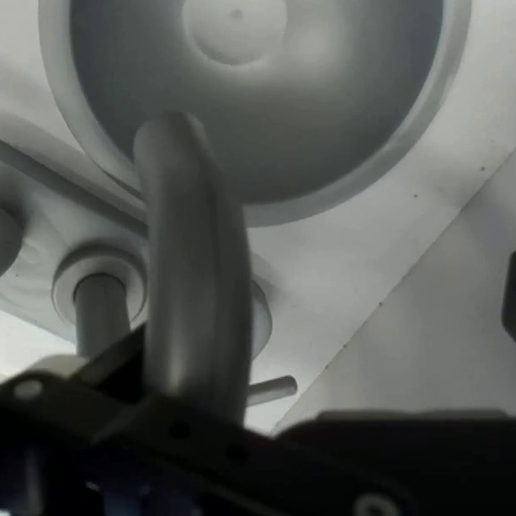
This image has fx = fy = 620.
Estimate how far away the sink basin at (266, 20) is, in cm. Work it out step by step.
Physical size ≈ 16.5 cm
Opposite edges: (45, 67), (455, 67)
Size in the image = 455 - 45 = 410 px
Depth = focal length × physical size / size in the image = 620 × 16.5 / 410 = 25.0 cm
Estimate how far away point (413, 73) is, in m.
0.26
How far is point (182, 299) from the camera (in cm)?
10.2
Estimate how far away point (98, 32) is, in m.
0.24
